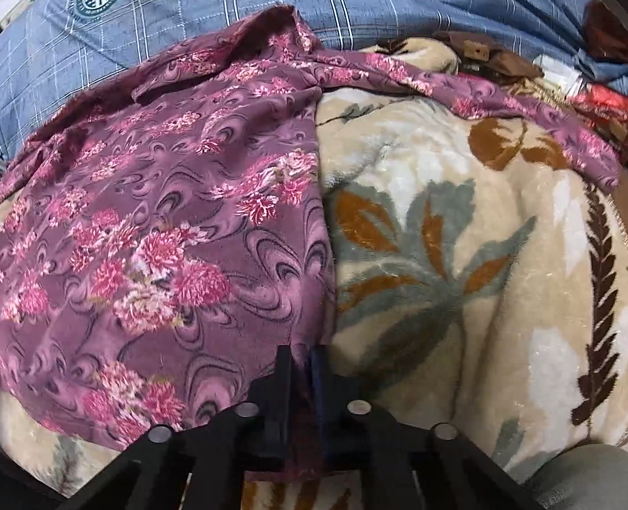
I need to know which is nearer the camera, the surface at column 149, row 395 or the surface at column 466, row 172.
Answer:
Closer: the surface at column 149, row 395
I need to know which is nearer the camera, the surface at column 392, row 258 or the surface at column 183, row 81.
Answer:
Closer: the surface at column 392, row 258
I need to know which is nearer the camera, the surface at column 473, row 315 or the surface at column 128, row 218.
Answer:
Closer: the surface at column 473, row 315
From where this photo was taken, how far away is the surface at column 433, row 296 (metres)? Round it.
Answer:
Its depth is about 0.12 m.
In three-dimensional space, how far apart are the surface at column 433, row 296 and the surface at column 149, row 395 (metres)? Round it.
Answer:
Straight line: 0.13 m.
Measure how far the surface at column 473, row 315 and the surface at column 392, row 258 are from each other. (in metres) Round it.
Answer:
Approximately 0.05 m.
Roughly how far is the surface at column 466, row 172 from the surface at column 128, row 218 in the actual scene (metres)? Round it.
Answer:
Estimated: 0.22 m.
